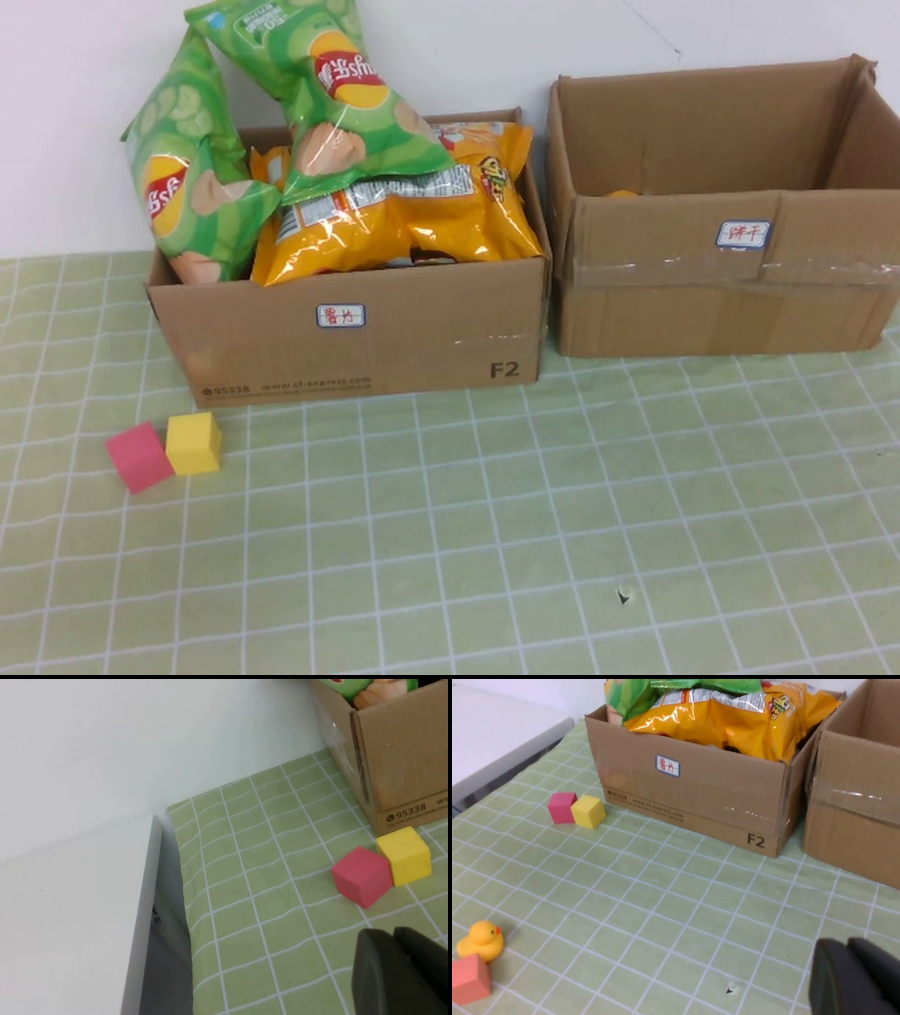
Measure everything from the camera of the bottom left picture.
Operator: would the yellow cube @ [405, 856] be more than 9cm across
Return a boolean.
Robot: False
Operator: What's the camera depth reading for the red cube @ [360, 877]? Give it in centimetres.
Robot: 41.2cm.
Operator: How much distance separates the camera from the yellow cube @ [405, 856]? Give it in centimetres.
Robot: 41.2cm.
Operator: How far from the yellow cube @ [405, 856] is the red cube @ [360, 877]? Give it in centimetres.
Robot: 4.7cm.
